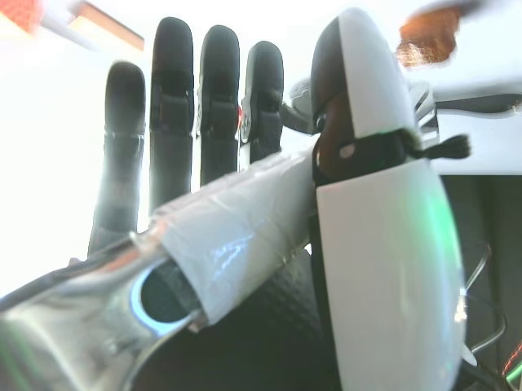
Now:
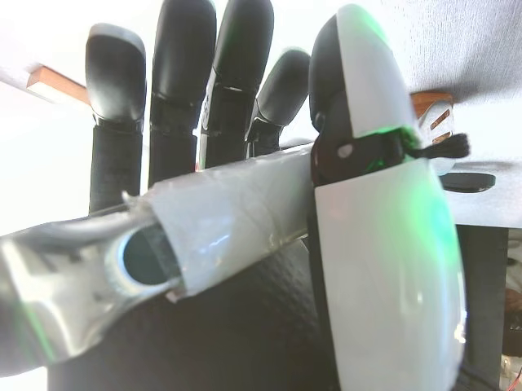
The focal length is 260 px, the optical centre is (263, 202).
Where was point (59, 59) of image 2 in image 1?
out of view
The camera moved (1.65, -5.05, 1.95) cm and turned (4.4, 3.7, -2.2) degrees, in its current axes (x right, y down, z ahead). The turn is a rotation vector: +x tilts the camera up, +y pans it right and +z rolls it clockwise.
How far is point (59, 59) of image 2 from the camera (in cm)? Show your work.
Match in image 1: out of view, so can't triangulate
Depth ≈ 18.3 cm
